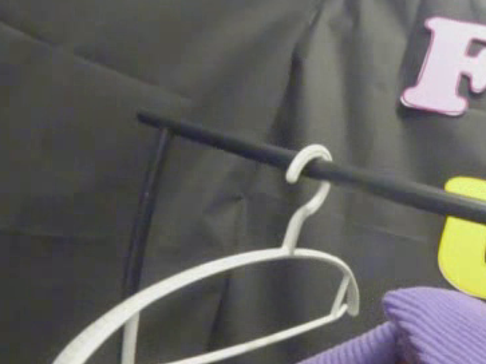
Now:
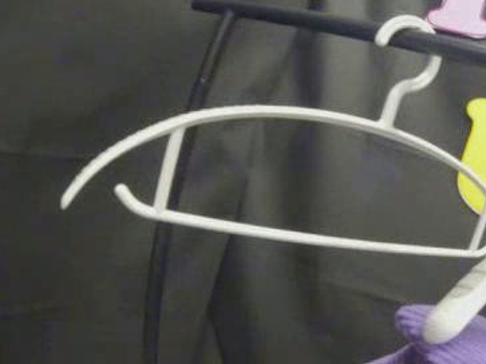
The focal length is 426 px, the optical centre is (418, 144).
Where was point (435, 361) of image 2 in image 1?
on the gripper
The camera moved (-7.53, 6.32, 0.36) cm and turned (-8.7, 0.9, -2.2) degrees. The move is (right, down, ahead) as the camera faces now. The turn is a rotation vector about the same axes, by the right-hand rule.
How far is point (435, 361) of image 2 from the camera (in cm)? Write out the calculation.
Same point in image 1: it moves with the camera, so can't triangulate
Depth by eye ≈ 11.2 cm
